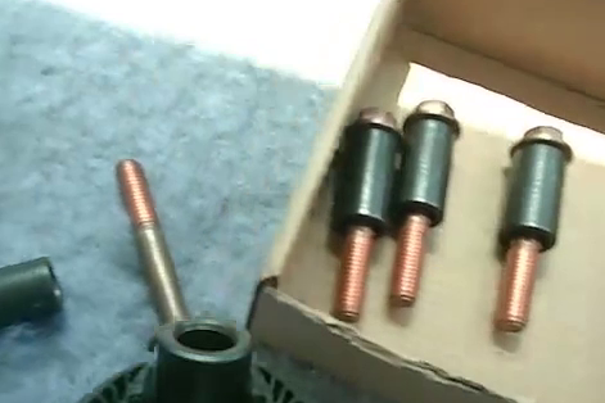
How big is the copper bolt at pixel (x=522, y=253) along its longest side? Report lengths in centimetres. 3.2 centimetres.
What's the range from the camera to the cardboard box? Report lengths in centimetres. 22.2 centimetres.
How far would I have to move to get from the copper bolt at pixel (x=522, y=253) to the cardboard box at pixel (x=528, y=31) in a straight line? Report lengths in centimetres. 9.2 centimetres.
